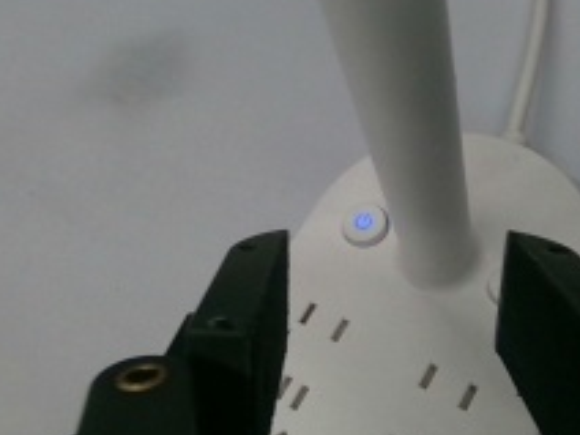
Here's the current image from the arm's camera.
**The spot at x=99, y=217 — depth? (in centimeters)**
28.2 centimeters.

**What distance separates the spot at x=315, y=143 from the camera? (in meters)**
0.263 meters.

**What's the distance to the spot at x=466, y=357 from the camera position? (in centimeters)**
16.8 centimeters.

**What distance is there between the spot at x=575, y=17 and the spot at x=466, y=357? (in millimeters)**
172 millimeters.

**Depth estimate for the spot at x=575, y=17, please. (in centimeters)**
25.4 centimeters.

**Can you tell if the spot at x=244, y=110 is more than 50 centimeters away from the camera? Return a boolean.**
False

